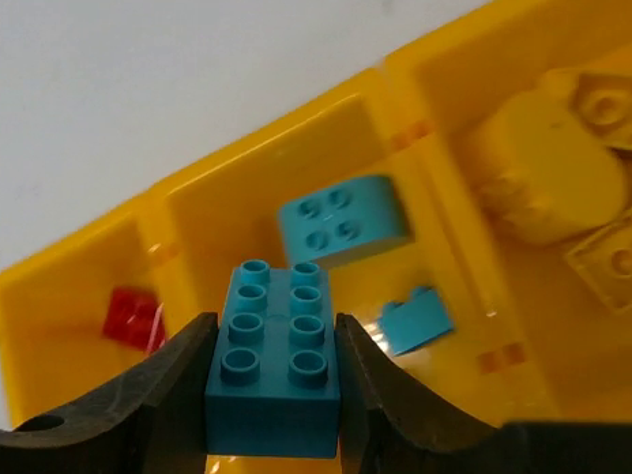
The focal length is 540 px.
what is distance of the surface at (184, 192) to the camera about 24 centimetres
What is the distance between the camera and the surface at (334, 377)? about 12 centimetres
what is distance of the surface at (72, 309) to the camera about 32 centimetres
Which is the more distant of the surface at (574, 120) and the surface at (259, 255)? the surface at (259, 255)
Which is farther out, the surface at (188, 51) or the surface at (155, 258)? the surface at (188, 51)
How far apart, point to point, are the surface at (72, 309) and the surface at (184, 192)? about 13 centimetres
